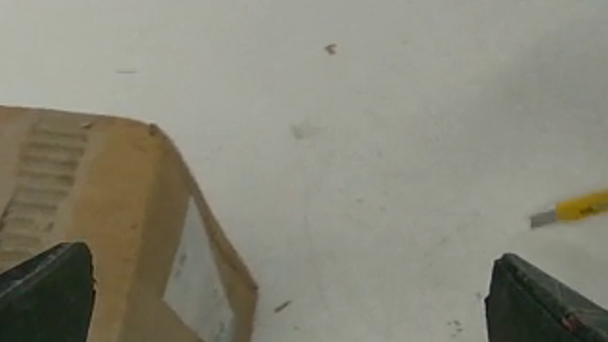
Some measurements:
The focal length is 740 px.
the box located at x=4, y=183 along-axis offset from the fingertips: 9 centimeters
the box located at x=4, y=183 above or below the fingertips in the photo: above
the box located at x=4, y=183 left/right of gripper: left
